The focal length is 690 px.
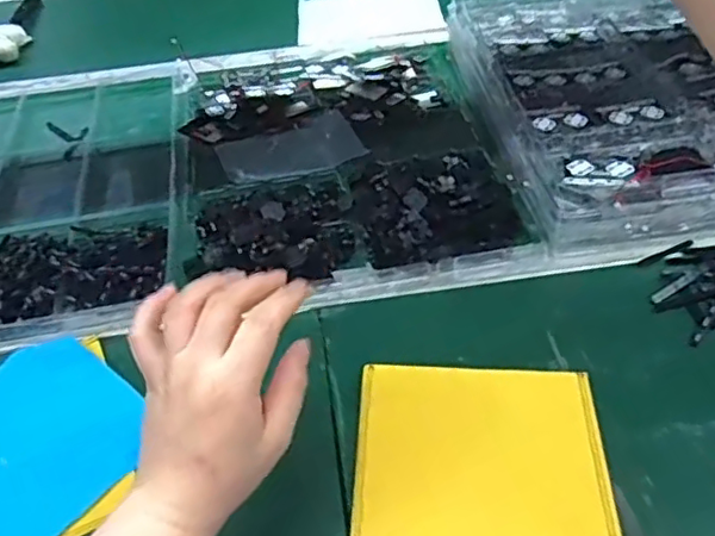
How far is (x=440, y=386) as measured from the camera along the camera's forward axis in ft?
1.767

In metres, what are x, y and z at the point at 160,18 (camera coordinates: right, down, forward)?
(-0.299, -0.378, 1.014)

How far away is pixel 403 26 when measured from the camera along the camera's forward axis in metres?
0.961

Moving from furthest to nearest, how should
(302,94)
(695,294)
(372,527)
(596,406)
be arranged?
(302,94), (695,294), (596,406), (372,527)

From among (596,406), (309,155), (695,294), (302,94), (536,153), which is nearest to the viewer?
(596,406)

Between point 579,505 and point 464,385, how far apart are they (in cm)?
11.5

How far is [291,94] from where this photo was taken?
32.52 inches

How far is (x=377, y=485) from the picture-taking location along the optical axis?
0.491m

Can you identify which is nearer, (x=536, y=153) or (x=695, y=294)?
(x=695, y=294)

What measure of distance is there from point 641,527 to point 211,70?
2.336 ft

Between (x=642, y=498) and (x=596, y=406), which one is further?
(x=596, y=406)

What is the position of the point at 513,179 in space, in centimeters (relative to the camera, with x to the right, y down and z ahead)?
(15.4, -8.9, 68.4)

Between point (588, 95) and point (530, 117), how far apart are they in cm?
7.2

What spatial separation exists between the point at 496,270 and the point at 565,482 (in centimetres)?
20.6

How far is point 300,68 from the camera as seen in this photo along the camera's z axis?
2.877 ft

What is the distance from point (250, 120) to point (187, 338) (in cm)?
46.9

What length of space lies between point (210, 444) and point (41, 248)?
1.299ft

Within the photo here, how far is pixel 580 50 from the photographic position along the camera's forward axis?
2.596ft

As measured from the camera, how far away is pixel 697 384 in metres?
0.533

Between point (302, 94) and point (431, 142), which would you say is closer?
point (431, 142)

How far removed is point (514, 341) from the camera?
58.5 centimetres

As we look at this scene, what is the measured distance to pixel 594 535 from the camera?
0.459 metres

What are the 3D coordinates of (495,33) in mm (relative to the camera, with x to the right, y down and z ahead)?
(169, -289, 840)
